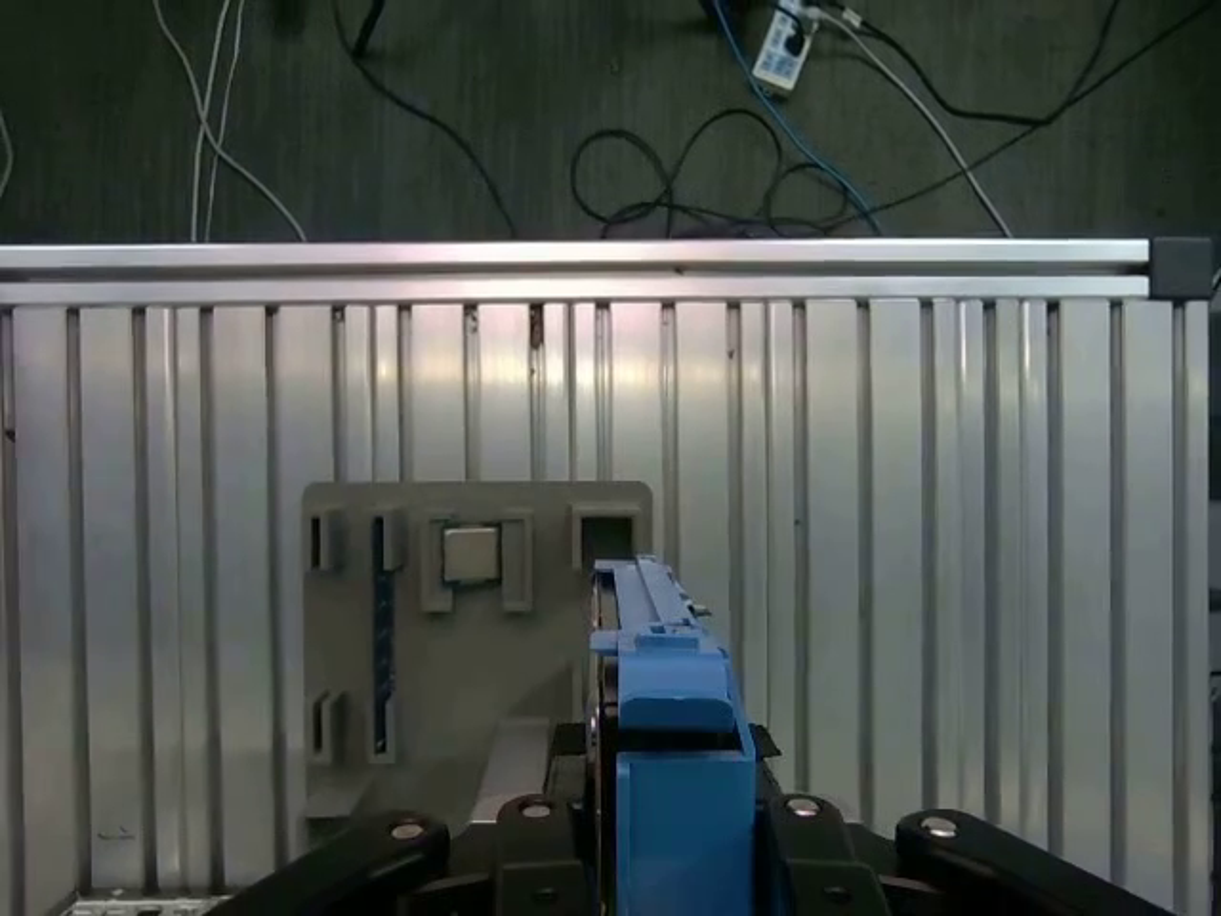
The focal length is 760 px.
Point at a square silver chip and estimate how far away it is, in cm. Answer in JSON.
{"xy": [479, 554], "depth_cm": 44.4}
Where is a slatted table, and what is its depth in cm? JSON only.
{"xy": [954, 575], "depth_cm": 46.6}
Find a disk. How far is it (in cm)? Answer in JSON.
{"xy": [668, 766], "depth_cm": 11.2}
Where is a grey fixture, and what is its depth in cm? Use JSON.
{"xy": [479, 651], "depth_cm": 45.1}
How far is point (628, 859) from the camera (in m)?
0.111
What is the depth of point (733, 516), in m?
0.467
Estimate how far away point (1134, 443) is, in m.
0.469
